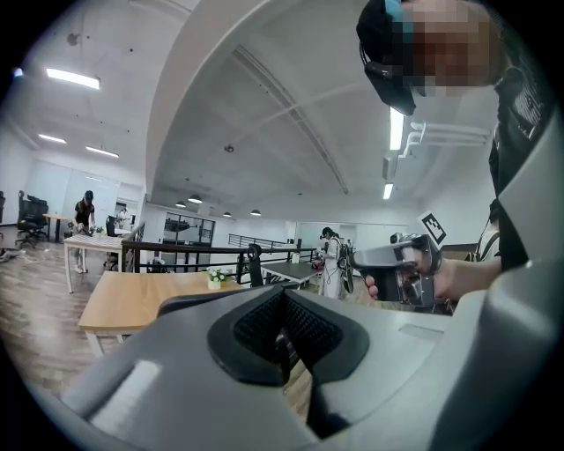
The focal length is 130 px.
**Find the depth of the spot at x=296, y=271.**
2.13 metres

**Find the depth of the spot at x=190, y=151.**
3.29 metres

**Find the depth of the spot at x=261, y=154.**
3.44 metres

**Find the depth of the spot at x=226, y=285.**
1.14 metres

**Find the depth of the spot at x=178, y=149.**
3.07 metres

